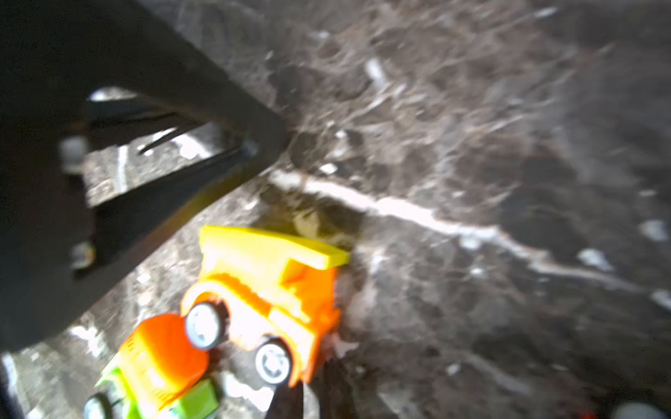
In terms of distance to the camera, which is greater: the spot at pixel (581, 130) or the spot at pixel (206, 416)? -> The spot at pixel (206, 416).
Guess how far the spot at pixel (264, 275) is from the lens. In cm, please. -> About 8.0 centimetres.
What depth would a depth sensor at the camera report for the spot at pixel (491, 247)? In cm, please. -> About 8.6 centimetres.
